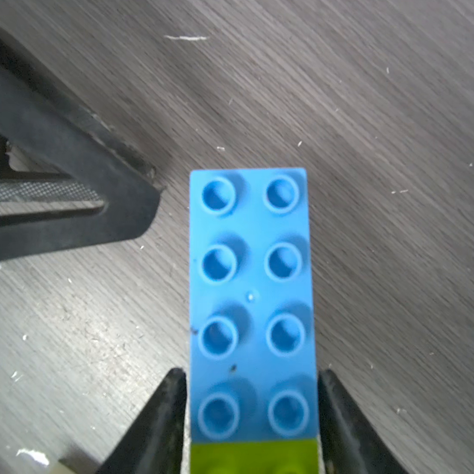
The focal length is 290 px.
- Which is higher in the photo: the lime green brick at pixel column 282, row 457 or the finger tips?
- The finger tips are higher in the photo.
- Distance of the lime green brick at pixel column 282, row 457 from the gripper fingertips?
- I'd put it at 24 mm.
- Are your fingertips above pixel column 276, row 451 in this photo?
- Yes.
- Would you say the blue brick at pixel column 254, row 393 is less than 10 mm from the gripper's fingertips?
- no
